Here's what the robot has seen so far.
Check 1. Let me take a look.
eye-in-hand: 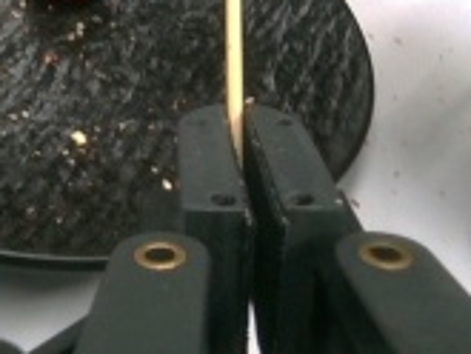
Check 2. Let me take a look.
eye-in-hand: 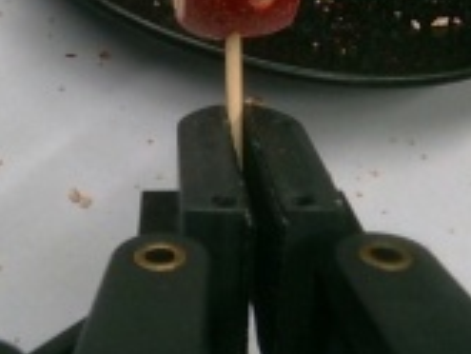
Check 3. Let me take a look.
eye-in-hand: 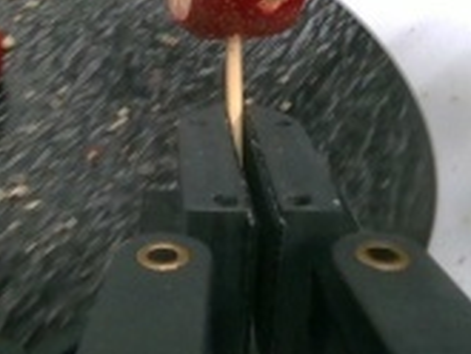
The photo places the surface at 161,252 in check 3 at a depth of 2.9 inches.
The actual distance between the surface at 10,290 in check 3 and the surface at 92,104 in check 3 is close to 2.9 inches.
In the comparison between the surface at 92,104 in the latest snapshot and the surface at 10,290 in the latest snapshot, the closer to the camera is the surface at 10,290 in the latest snapshot.
